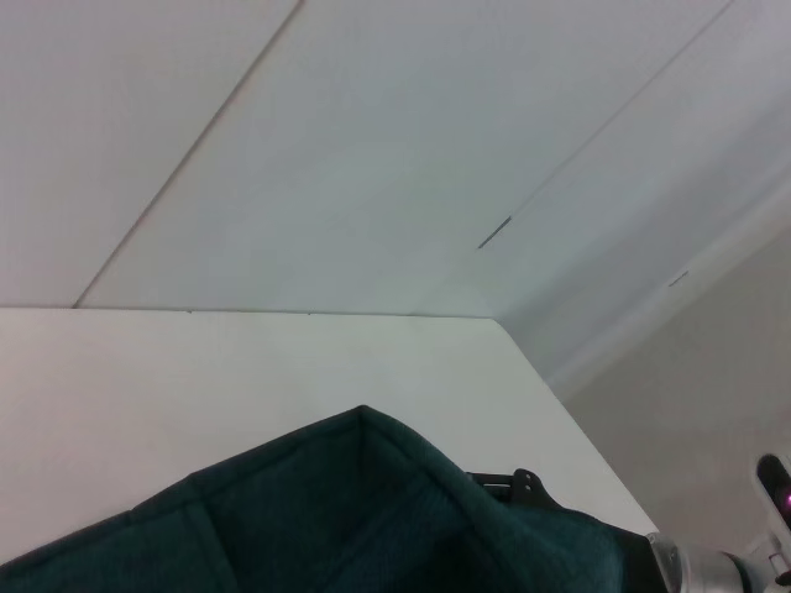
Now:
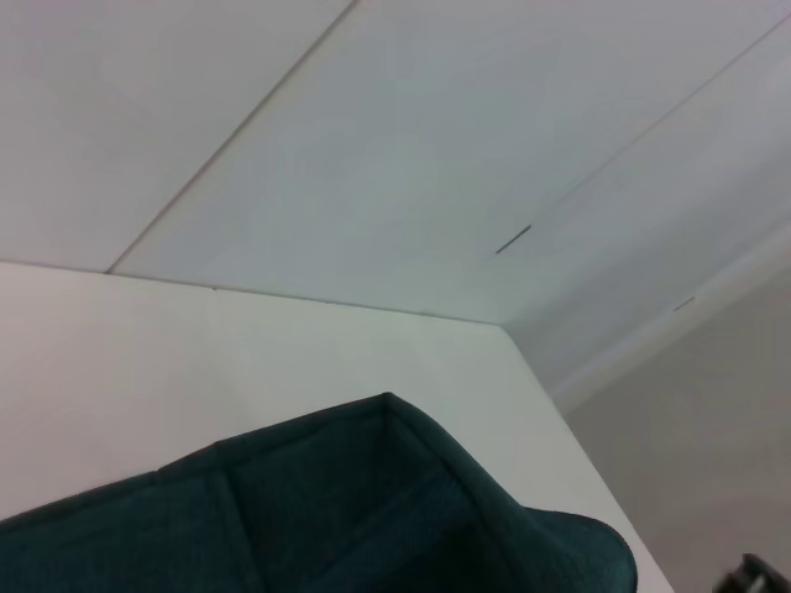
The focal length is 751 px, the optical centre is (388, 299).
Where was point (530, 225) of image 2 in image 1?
[511, 217]
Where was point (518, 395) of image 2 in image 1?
[514, 389]
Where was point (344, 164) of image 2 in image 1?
[310, 175]
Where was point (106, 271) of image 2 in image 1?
[75, 304]
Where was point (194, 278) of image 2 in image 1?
[168, 302]
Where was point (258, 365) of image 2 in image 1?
[241, 385]
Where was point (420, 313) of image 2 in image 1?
[408, 314]
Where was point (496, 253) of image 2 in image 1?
[479, 249]
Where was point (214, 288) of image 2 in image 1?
[190, 310]
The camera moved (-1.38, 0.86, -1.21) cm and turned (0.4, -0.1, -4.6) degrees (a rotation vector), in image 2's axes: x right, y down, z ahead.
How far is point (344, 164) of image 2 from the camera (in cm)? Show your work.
Match in image 1: (310, 175)
Lens distortion: small
Without the rotation = (310, 175) rotated by (-0.4, 0.1, 4.6) degrees = (321, 175)
Disparity in x = 321 - 344 = -23 px
Pixels from centre = 321 - 388 = -67 px
Depth = (focal length * move right - pixels from centre * move ahead) / disparity = (751 * (-1.38) - (-67) * (-1.21)) / (-23) = (-1036.38 - 81.07) / (-23) = -1117.45 / (-23) = 48.6 cm
